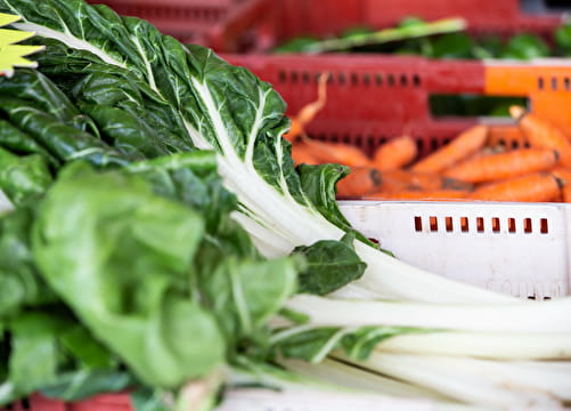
Between the white plastic crate @ (476,242) and the carrot @ (504,164), the lens is nearest to the white plastic crate.
The distance from the camera to the chard leaf @ (129,271) comes out to 0.94 meters.
